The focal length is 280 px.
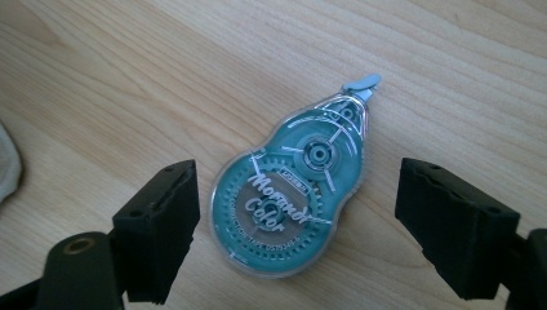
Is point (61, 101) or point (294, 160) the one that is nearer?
point (294, 160)

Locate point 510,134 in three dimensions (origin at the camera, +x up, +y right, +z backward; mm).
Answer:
(9, 102, -120)

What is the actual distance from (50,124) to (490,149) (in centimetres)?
19.6

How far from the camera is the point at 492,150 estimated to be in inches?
4.71

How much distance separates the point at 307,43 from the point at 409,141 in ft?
0.205

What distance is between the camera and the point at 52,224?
12.4 centimetres

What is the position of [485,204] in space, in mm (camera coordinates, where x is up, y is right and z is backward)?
(-11, 49, -64)

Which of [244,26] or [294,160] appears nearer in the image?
[294,160]

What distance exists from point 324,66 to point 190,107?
0.063 metres

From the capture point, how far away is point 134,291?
6.6cm

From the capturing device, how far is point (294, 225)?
10.5cm

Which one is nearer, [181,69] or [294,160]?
[294,160]

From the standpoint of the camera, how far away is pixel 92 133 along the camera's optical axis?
12.7 centimetres

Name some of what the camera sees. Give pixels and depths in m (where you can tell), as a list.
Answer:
- teal correction tape dispenser [293, 208]: 0.104 m
- case [9, 160]

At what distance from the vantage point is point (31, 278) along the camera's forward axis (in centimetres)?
12.2

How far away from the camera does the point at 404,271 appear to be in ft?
0.381

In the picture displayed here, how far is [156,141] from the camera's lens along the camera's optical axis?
0.410 feet
